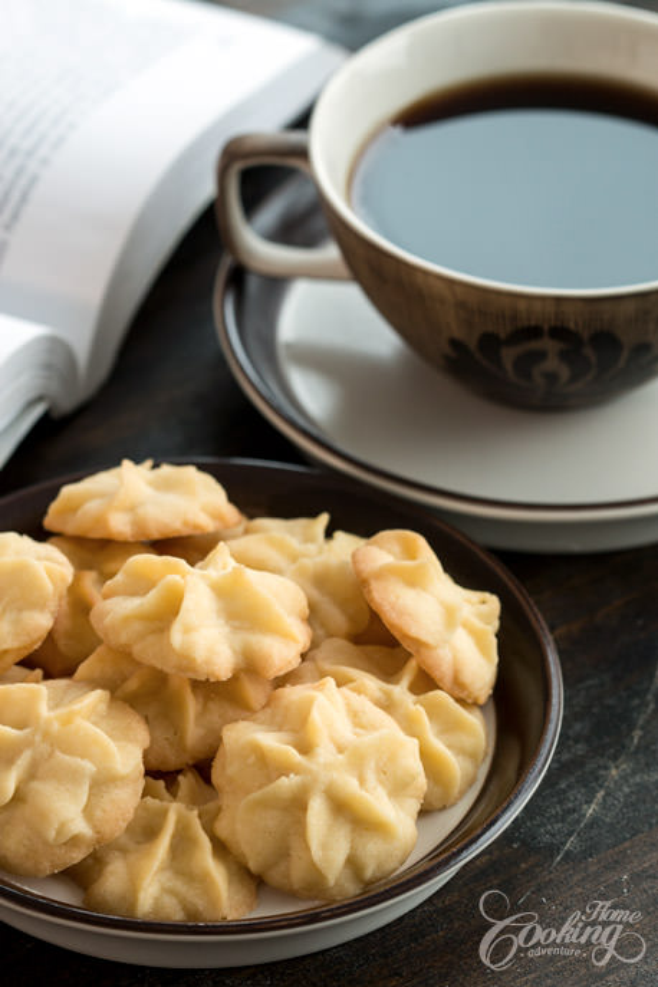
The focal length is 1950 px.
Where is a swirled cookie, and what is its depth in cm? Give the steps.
Pixel: (319, 790)
Endpoints: (273, 693), (365, 885)
Apparent size = √((365 - 273)² + (885 - 693)²) = 213 px
True size ≈ 4.1 cm
Distance = focal length · true size / apparent size = 1950 · 4.1 / 213 = 37.5 cm
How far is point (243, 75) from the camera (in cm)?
56.6
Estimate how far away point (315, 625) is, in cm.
40.9
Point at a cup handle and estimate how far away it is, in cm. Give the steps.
Pixel: (240, 224)
Endpoints: (240, 135), (293, 276)
Apparent size = √((293 - 240)² + (276 - 135)²) = 151 px
True size ≈ 3.9 cm
Distance = focal length · true size / apparent size = 1950 · 3.9 / 151 = 50.4 cm
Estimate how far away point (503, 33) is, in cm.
51.7
